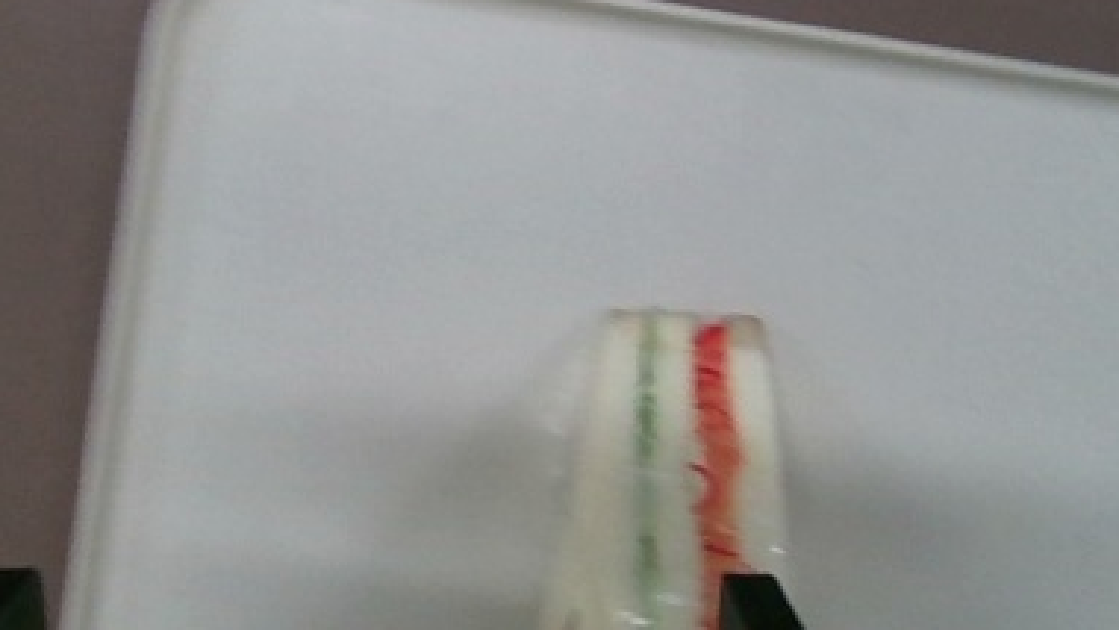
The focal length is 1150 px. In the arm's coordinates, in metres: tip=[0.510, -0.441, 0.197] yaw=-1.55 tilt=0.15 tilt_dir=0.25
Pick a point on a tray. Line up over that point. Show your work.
Tray: at (410, 269)
Spot straight below the gripper: (456, 381)
Error right in the image ≈ -0.013 m
Error up in the image ≈ 0.035 m
Image right, in the arm's axes = (cos(yaw), sin(yaw)) = (cos(-1.55), sin(-1.55)) = (0.021, -1.000)
Image up, in the arm's axes = (-sin(yaw), cos(yaw)) = (1.000, 0.021)
Move = error right × image right + error up × image up = -0.013 × (0.021, -1.000) + 0.035 × (1.000, 0.021) = (0.035, 0.014) m
New position = tip + move = (0.510, -0.441) + (0.035, 0.014) = (0.545, -0.427) m
Length of the move = √(0.035² + 0.014²) = 0.038 m
Lined up already (within 0.02 m)? 0.038 ≥ 0.02, so no
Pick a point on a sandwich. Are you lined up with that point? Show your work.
Sandwich: at (661, 604)
Spot straight below the gripper: (456, 381)
Error right in the image ≈ 0.064 m
Error up in the image ≈ -0.070 m
Image right, in the arm's axes = (cos(yaw), sin(yaw)) = (cos(-1.55), sin(-1.55)) = (0.021, -1.000)
Image up, in the arm's axes = (-sin(yaw), cos(yaw)) = (1.000, 0.021)
Move = error right × image right + error up × image up = 0.064 × (0.021, -1.000) + (-0.070) × (1.000, 0.021) = (-0.069, -0.065) m
New position = tip + move = (0.510, -0.441) + (-0.069, -0.065) = (0.441, -0.506) m
Length of the move = √((-0.069)² + (-0.065)²) = 0.095 m
Lined up (within 0.02 m)? 0.095 ≥ 0.02, so no
